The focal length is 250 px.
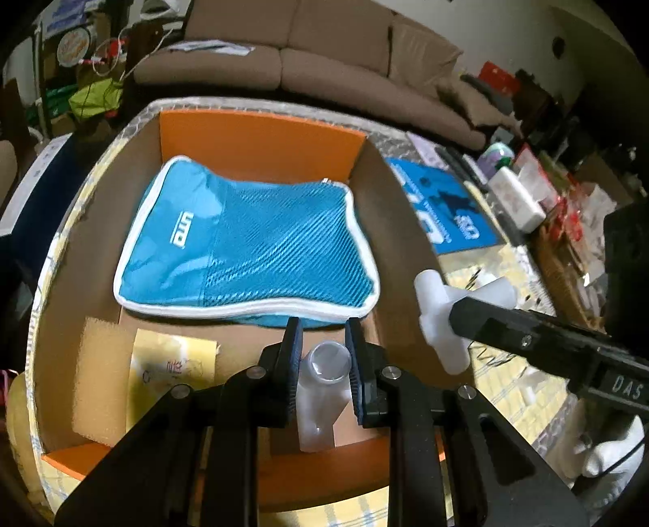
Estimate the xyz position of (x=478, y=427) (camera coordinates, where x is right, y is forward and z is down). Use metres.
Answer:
(0.043, 0.047, 0.046)

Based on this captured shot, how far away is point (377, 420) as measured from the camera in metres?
0.065

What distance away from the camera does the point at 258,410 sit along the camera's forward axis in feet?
0.218

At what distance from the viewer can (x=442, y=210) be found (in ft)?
0.933

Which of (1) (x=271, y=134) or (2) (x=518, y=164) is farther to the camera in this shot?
(2) (x=518, y=164)

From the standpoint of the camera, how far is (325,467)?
0.115 metres

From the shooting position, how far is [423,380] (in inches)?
6.33

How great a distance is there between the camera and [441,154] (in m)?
0.563

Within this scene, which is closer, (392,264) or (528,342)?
(528,342)

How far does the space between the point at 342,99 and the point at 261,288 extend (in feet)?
3.113

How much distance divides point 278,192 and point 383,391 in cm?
22.8

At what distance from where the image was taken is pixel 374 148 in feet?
0.795

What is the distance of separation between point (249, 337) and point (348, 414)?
0.101 meters

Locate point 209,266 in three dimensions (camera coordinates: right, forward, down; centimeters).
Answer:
(-8.5, 17.5, 0.4)

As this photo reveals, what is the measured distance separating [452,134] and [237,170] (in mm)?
1267

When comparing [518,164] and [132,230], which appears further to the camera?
[518,164]

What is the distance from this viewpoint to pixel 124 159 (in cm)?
14.1
